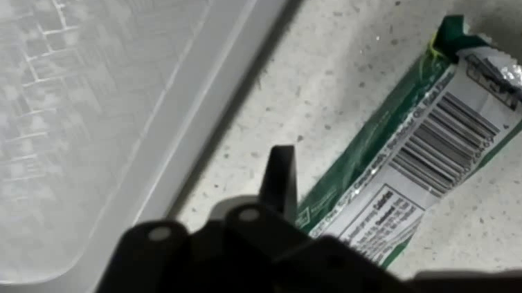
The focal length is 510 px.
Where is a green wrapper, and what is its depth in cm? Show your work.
Pixel: (466, 98)
Edges: (372, 115), (460, 183)
Size in the image = √((460 − 372)² + (183 − 115)²) = 111 px
Actual size ≈ 3.9 cm
Distance = focal length × actual size ÷ size in the image = 510 × 3.9 ÷ 111 = 17.9 cm
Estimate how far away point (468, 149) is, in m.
0.17
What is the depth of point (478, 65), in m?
0.17
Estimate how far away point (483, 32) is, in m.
0.18
